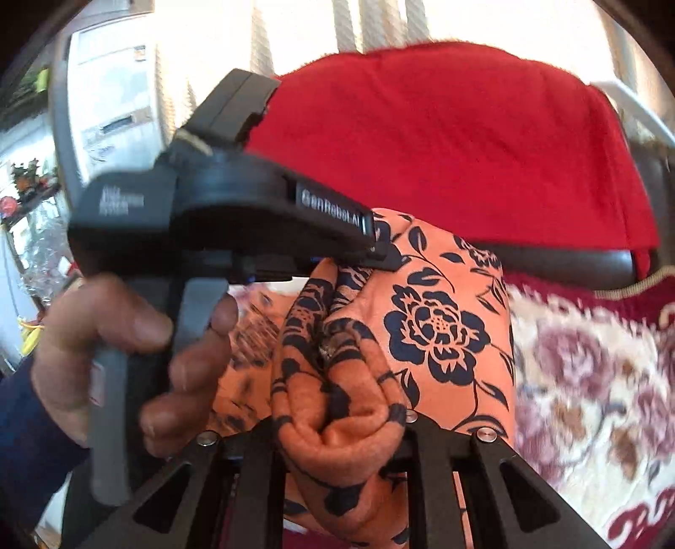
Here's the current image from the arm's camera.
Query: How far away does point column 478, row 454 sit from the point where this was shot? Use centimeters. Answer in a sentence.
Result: The camera sees point column 478, row 454 at a depth of 6.2 cm.
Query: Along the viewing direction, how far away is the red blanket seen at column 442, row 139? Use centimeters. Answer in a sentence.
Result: From the viewpoint of this photo, the red blanket seen at column 442, row 139 is 41.5 cm away.
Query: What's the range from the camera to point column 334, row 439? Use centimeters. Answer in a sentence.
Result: Seen from the camera, point column 334, row 439 lies at a depth of 6.6 cm.
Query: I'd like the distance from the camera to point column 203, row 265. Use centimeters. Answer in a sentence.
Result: The estimated depth of point column 203, row 265 from the camera is 7.7 cm.
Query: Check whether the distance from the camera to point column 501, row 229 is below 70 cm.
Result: yes
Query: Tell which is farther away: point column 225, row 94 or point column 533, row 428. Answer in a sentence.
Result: Between point column 225, row 94 and point column 533, row 428, the more distant from the lens is point column 533, row 428.
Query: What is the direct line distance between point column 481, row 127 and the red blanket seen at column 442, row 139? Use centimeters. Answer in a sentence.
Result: As the crow flies, point column 481, row 127 to the red blanket seen at column 442, row 139 is 9.0 cm.
